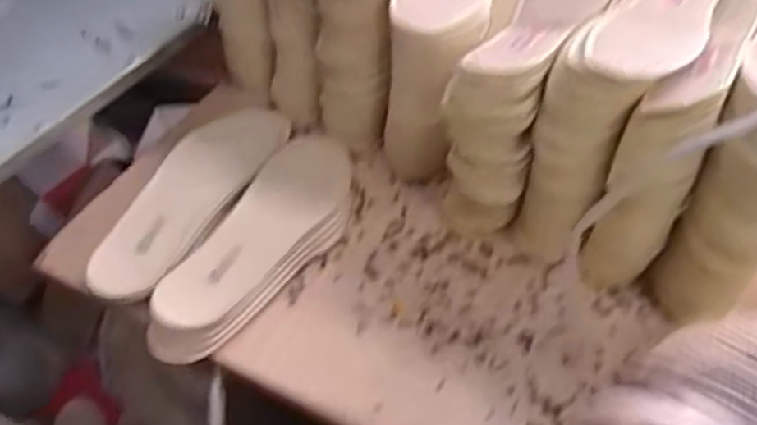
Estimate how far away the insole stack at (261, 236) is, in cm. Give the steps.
Endpoints: (149, 351), (348, 152)
Real size ≈ 26.0 cm
Size in the image = √((348 - 149)² + (351 - 152)²) = 281 px
Focal length ≈ 660 px
Depth = focal length · real size / size in the image = 660 · 26.0 / 281 = 61.1 cm
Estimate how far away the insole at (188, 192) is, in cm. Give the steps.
Endpoints: (261, 108), (96, 296)
Real size ≈ 23.6 cm
Size in the image = √((261 - 96)² + (296 - 108)²) = 250 px
Depth = focal length · real size / size in the image = 660 · 23.6 / 250 = 62.3 cm
